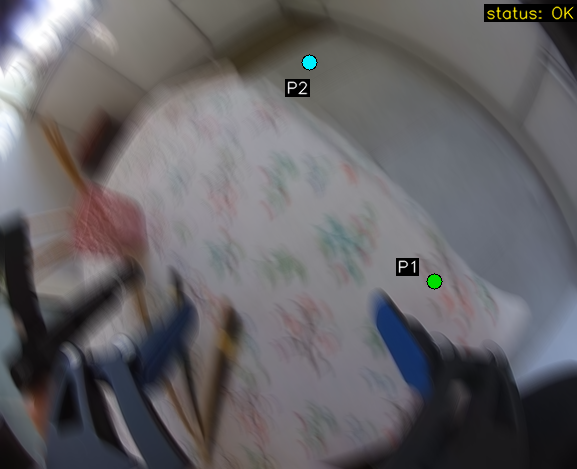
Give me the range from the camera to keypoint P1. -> It's 12.4 centimetres away.
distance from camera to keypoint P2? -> Roughly 56.3 centimetres from the viewpoint.
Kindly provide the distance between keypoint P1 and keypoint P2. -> Somewhere around 75.3 centimetres.
